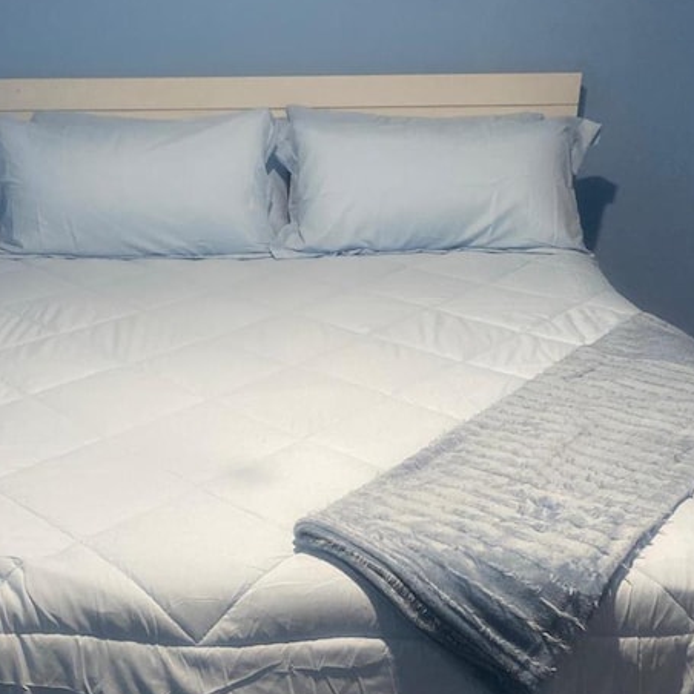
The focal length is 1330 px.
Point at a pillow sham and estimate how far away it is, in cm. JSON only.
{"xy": [432, 181], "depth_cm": 321.3}
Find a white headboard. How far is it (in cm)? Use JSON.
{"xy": [280, 95], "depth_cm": 351.3}
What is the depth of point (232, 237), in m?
3.23
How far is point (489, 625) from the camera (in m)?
2.03
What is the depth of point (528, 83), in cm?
348.6
